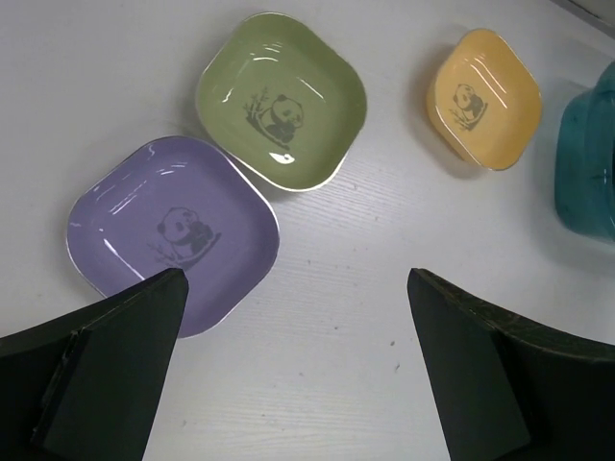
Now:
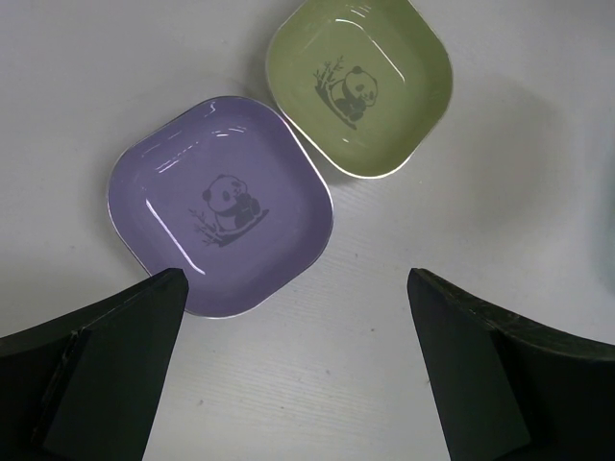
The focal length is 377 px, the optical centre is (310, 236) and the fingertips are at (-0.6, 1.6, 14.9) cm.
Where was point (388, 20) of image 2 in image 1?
[300, 52]
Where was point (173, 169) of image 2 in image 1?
[126, 209]
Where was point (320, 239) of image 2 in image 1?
[270, 253]
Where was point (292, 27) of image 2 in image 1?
[215, 70]
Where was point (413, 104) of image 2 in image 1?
[336, 120]
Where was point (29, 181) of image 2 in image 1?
out of view
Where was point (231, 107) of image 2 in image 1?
[169, 146]
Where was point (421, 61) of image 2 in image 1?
[336, 83]
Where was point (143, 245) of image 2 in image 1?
[107, 282]
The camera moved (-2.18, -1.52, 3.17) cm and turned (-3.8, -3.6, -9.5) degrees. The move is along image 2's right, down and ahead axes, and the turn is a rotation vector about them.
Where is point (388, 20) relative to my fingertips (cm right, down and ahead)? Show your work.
Same point in image 1: (300, 52)
Lens distortion: small
With the camera's turn undone = (300, 52) rotated by (3.8, 3.6, 9.5) degrees = (357, 22)
Shift in x = 357 − 388 = -31 px
Pixels from centre = 357 − 310 = 47 px
Depth = (focal length × move right − pixels from centre × move ahead) ÷ shift = (377 × (-2.18) − 47 × 3.17) ÷ (-31) = (-821.86 − 148.99) ÷ (-31) = -970.85 ÷ (-31) = 31.3 cm
Right of the camera ≈ 6.6 cm
Down from the camera ≈ -18.1 cm
From the fingertips = (right, down, depth) − fingertips = (6.6, -18.1, 31.3) − (-0.6, 1.6, 14.9) = (7.2, -19.7, 16.4) cm
If I closed now, would that point be between the fingertips? no
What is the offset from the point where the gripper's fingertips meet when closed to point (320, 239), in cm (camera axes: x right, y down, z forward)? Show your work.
Same point in image 1: (270, 253)
Lens distortion: small
With the camera's turn undone = (270, 253) rotated by (3.8, 3.6, 9.5) degrees = (294, 223)
Shift in x = 294 − 320 = -26 px
Pixels from centre = 294 − 310 = -16 px
Depth = (focal length × move right − pixels from centre × move ahead) ÷ shift = (377 × (-2.18) − (-16) × 3.17) ÷ (-26) = (-821.86 − (-50.72)) ÷ (-26) = -771.14 ÷ (-26) = 29.7 cm
Right of the camera = (x − centre x) × depth ÷ focal length = (320 − 310) × 29.7 ÷ 377 = 0.8 cm
Down from the camera = (y − centre y) × depth ÷ focal length = (239 − 236) × 29.7 ÷ 377 = 0.2 cm
From the fingertips = (right, down, depth) − fingertips = (0.8, 0.2, 29.7) − (-0.6, 1.6, 14.9) = (1.4, -1.4, 14.8) cm
If I closed now, would that point be between the fingertips? no
